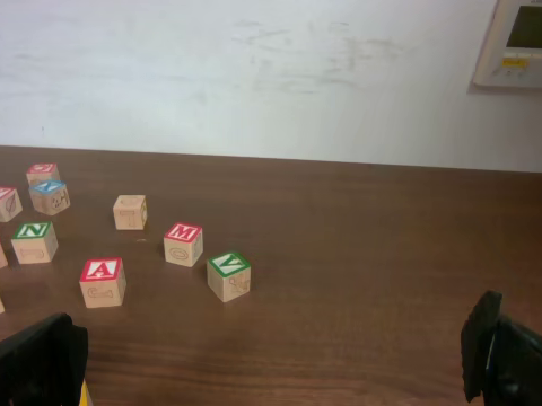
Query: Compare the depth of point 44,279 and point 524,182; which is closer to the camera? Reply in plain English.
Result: Looking at point 44,279 and point 524,182, what sits nearer the lens is point 44,279.
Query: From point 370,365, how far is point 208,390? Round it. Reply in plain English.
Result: The direct distance between point 370,365 and point 208,390 works out to 0.13 m.
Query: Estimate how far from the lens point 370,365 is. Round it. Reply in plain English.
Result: The distance between the lens and point 370,365 is 0.29 m.
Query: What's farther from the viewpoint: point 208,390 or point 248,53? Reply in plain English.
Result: Comparing point 248,53 and point 208,390, the more distant object is point 248,53.
